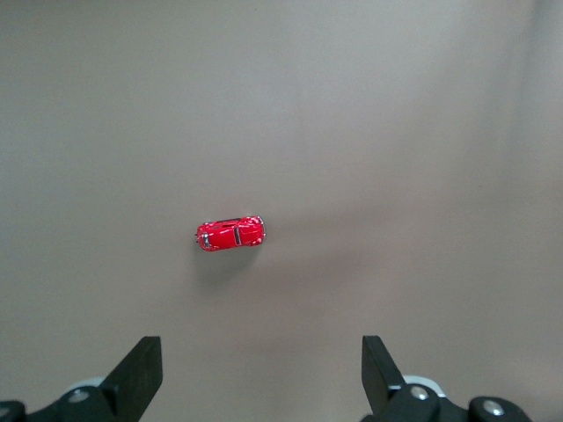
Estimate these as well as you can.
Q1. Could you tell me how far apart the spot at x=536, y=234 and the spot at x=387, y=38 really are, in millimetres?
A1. Around 396 millimetres

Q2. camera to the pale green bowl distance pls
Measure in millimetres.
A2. Pale green bowl not visible

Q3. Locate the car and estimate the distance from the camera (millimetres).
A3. x=230, y=234, 489 millimetres

